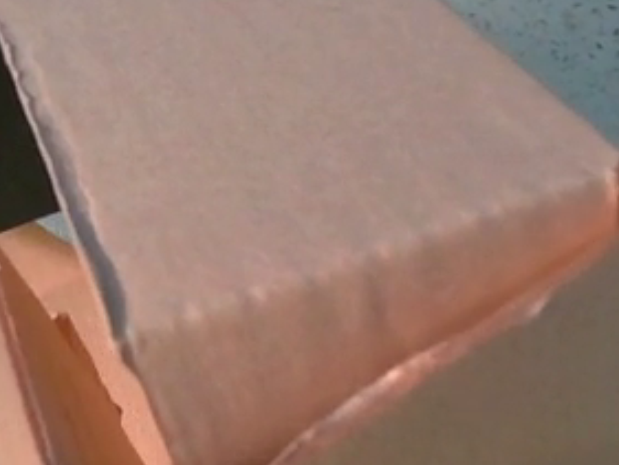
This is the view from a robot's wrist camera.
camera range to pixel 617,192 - 6.0 centimetres
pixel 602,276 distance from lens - 6.2 centimetres
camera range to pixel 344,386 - 6.1 centimetres
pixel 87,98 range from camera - 7.8 centimetres
